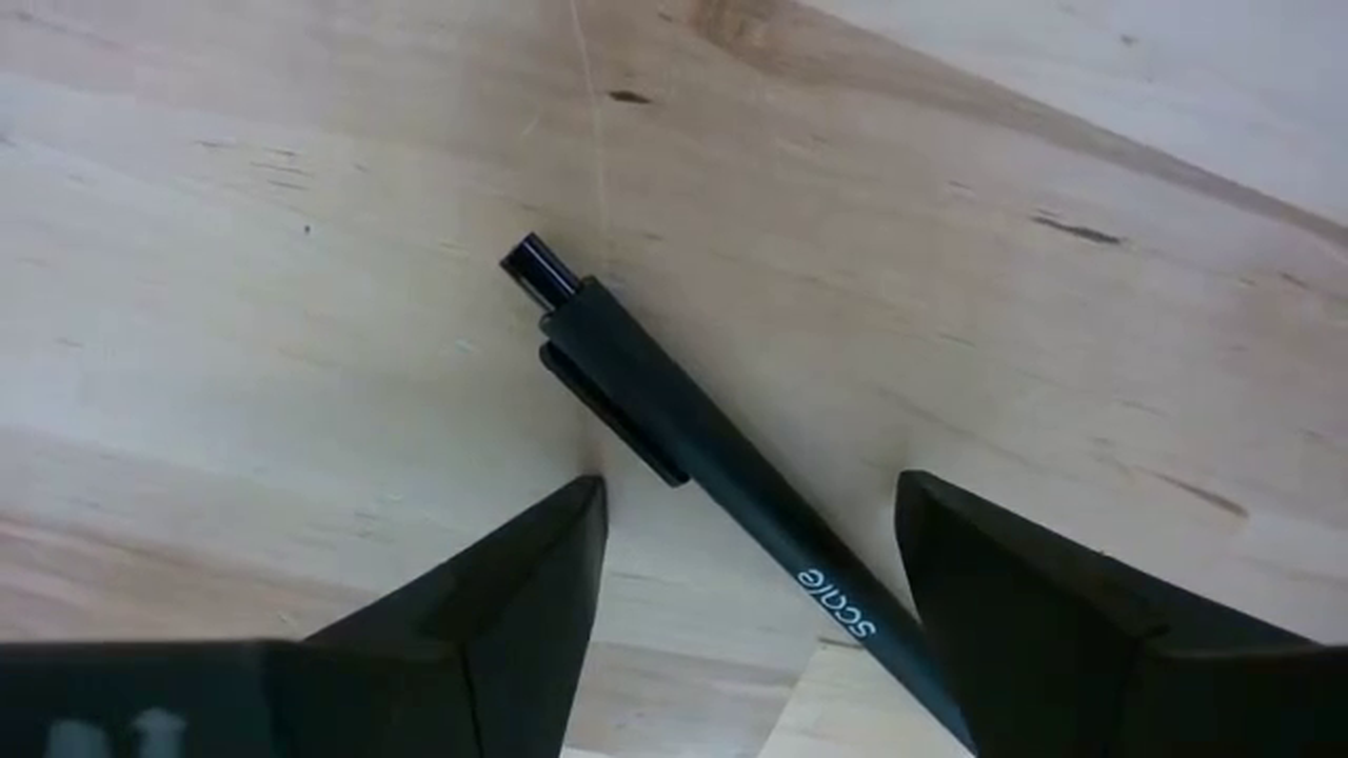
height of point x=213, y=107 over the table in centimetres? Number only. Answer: 0.0
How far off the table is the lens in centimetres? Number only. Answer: 8.8
